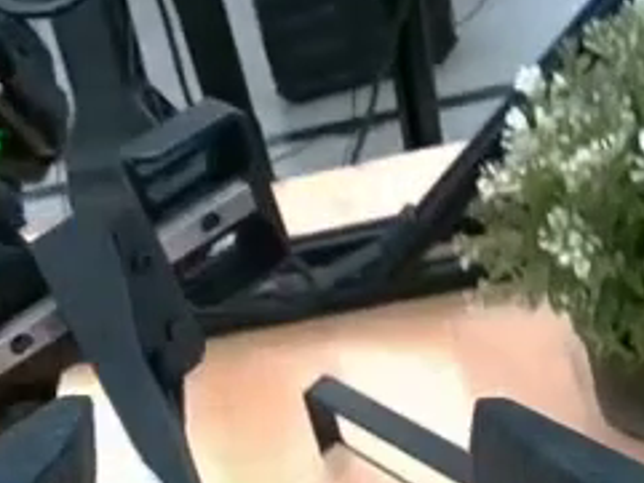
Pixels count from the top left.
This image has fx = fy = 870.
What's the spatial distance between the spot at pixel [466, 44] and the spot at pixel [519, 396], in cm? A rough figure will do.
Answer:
231 cm
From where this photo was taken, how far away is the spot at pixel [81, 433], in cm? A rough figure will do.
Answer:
9 cm
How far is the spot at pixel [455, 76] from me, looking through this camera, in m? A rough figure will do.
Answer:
2.56 m
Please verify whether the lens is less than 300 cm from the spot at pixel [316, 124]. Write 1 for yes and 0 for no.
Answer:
1
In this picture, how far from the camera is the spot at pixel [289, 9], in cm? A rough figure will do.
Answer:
241 cm
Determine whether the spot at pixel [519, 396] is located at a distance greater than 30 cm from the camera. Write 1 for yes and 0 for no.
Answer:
1
